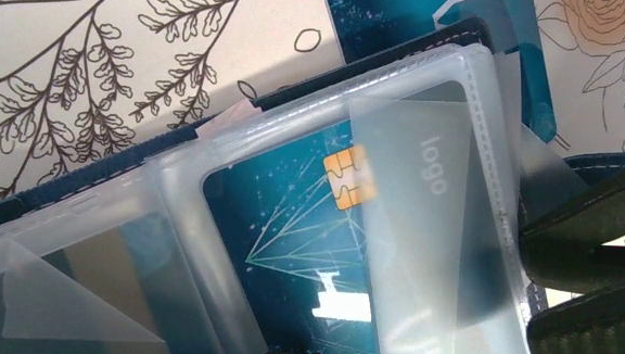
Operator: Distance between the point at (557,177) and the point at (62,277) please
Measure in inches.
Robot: 4.4 inches
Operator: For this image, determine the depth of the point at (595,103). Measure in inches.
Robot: 5.2 inches
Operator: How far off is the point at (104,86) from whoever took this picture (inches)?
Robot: 3.2 inches
